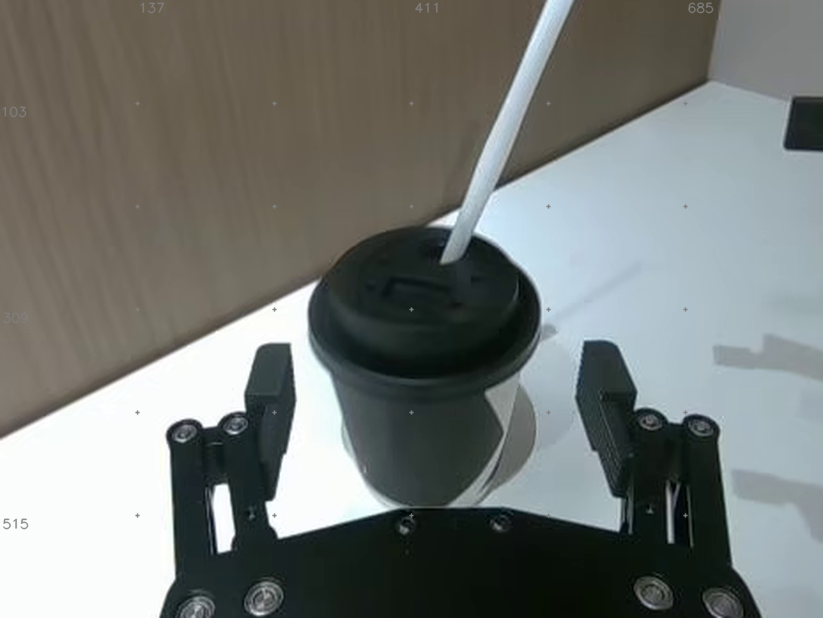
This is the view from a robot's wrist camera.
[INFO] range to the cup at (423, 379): 24 centimetres
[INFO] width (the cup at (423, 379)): 8 centimetres
